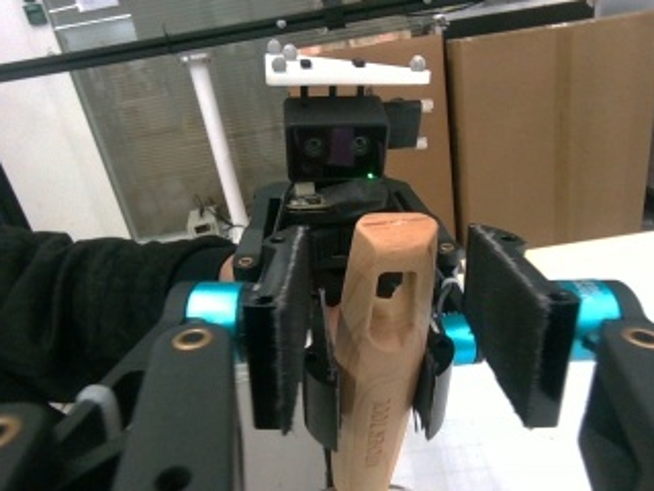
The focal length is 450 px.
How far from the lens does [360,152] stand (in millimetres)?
198

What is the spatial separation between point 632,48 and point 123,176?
7.970 ft

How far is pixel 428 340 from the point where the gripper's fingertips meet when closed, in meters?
0.025

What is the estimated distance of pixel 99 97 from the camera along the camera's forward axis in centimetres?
230.9

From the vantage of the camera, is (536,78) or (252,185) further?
(252,185)

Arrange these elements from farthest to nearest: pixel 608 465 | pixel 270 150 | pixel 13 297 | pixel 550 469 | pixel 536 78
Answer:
pixel 270 150 → pixel 536 78 → pixel 13 297 → pixel 550 469 → pixel 608 465

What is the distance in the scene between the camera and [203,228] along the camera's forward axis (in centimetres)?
234.6

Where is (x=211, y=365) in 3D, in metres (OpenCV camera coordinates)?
(-0.016, 0.017, 0.062)

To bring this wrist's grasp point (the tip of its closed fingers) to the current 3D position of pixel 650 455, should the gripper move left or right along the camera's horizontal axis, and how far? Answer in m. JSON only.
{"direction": "right", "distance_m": 0.023}

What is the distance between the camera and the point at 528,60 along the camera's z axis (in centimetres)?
158.5

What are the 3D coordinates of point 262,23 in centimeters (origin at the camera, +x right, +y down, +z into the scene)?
(-14.6, -50.5, 101.1)

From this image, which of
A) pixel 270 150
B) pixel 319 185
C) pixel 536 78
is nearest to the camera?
pixel 319 185

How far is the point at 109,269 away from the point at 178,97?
2202 mm

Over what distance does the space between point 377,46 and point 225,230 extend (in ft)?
3.873

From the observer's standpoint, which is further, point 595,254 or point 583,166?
point 583,166

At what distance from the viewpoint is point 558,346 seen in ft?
0.231

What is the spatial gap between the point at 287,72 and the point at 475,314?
131 millimetres

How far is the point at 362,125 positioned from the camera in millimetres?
189

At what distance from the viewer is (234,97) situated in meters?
2.423

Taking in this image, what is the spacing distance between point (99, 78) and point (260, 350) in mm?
2623

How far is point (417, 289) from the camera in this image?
92mm

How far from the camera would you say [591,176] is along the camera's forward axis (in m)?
1.739

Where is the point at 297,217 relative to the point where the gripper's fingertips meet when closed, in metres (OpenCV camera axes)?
(-0.026, -0.018, 0.080)

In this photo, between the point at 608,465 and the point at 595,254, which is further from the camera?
the point at 595,254

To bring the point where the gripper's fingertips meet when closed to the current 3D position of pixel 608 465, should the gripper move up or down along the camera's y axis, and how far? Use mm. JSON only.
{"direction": "down", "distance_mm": 25}

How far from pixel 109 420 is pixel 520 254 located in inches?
3.01

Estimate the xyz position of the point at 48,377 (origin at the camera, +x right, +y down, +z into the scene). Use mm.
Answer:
(-209, 99, 339)
